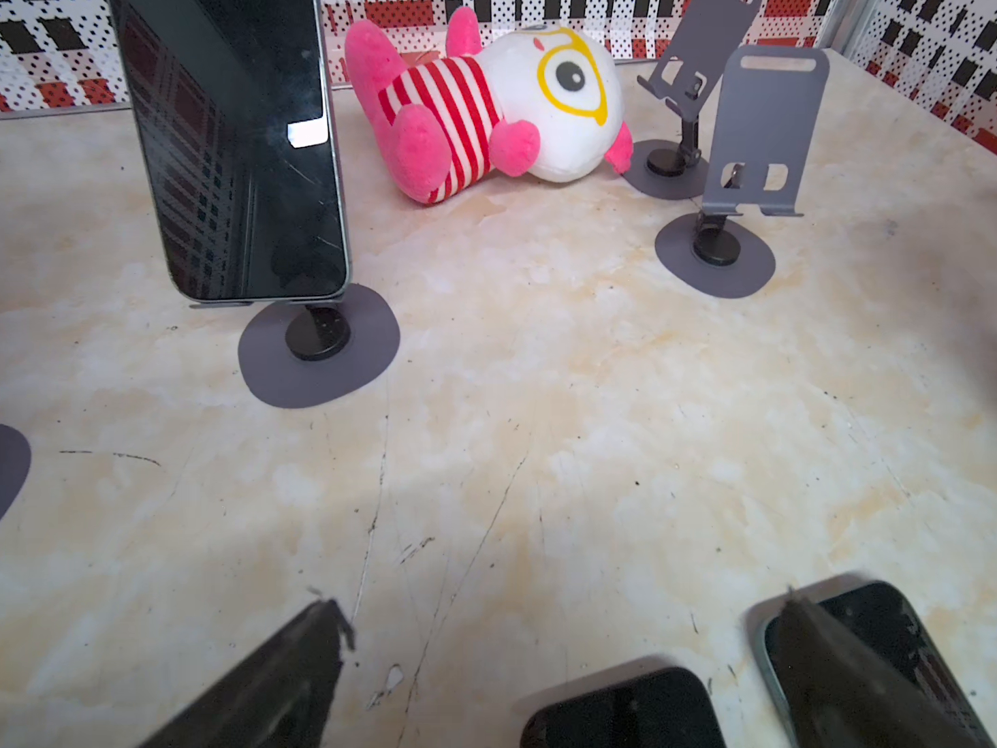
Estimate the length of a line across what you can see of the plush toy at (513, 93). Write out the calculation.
Actual span ≈ 17.6 cm
Edges: (367, 117), (616, 77)
Span in pixels = √((616 - 367)² + (117 - 77)²) = 252 px
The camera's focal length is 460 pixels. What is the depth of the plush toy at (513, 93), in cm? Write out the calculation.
Depth = focal length × actual span / span in pixels = 460 × 17.6 / 252 = 32.1 cm
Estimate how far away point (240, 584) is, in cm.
18.9
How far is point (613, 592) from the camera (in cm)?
19.8
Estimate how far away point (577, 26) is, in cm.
53.6
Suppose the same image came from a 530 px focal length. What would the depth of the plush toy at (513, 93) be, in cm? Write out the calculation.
Depth = focal length × actual span / span in pixels = 530 × 17.6 / 252 = 37.0 cm
